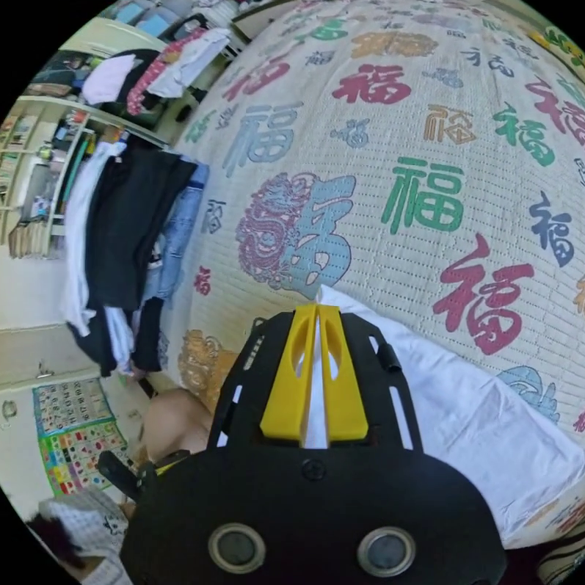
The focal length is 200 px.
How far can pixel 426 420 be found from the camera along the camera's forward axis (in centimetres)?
15.7

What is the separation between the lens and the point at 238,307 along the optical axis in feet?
0.948

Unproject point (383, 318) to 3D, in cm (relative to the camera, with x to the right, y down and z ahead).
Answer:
(8.9, 2.5, 18.8)

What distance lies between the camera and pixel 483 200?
141 millimetres

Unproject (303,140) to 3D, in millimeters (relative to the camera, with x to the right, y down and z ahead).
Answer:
(9, -211, 246)

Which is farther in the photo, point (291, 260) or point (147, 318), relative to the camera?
point (147, 318)

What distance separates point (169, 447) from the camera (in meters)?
0.267

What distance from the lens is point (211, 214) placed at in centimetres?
32.4

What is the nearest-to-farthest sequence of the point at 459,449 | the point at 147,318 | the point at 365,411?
1. the point at 365,411
2. the point at 459,449
3. the point at 147,318

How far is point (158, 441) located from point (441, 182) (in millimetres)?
563

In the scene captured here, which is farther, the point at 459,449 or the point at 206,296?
the point at 206,296

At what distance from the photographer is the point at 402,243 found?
0.186 meters

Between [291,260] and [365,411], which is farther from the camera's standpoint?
[291,260]

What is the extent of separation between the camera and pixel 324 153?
0.230m

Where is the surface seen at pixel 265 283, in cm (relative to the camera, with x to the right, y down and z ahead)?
(-3.5, -1.2, 26.6)

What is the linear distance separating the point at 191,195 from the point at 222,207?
72 millimetres

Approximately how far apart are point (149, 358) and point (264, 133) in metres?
0.497

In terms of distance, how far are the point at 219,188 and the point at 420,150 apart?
301 mm

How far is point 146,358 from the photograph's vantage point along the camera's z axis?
392mm

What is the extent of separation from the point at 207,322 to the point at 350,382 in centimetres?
30.0

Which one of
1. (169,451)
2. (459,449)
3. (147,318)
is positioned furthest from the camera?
(147,318)

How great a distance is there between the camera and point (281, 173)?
26.0cm

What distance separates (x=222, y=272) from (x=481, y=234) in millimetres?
332
